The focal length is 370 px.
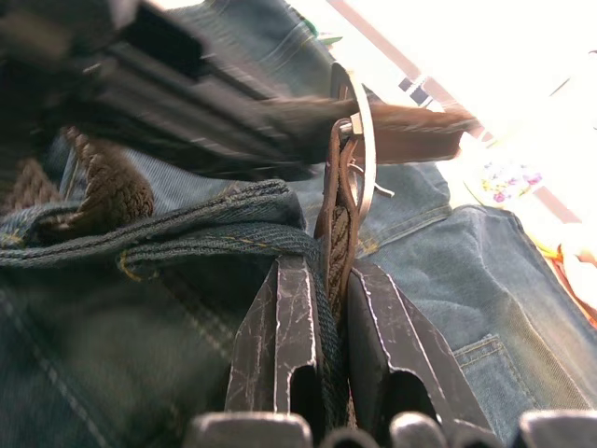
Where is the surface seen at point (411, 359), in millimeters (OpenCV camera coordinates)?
(18, 23, 61)

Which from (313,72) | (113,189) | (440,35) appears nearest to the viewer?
(113,189)

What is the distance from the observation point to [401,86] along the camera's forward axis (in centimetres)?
56.2

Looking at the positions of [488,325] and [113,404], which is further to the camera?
[488,325]

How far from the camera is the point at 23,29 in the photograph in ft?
0.26

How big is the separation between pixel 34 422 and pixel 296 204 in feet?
0.31

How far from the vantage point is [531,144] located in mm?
403

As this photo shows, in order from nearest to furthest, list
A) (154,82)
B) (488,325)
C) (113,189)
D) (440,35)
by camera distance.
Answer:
(154,82)
(113,189)
(488,325)
(440,35)

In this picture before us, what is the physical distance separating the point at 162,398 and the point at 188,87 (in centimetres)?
9.4

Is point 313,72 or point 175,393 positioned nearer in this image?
point 175,393

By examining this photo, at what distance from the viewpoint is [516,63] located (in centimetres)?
62.5

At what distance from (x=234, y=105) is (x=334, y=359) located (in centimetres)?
7.1

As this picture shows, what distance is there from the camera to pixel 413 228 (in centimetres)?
27.6

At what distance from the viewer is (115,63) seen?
9.1cm

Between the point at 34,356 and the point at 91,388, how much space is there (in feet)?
0.06

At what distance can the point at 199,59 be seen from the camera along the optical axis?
0.325ft

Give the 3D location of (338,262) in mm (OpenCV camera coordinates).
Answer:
(9, 9, 86)

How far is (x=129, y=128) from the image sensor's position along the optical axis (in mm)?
96

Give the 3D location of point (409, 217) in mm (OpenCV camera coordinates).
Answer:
(84, -3, 282)

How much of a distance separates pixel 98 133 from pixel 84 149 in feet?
0.06

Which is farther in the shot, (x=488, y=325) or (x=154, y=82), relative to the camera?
(x=488, y=325)

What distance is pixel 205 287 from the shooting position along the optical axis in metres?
0.13

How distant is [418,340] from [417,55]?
0.72 meters
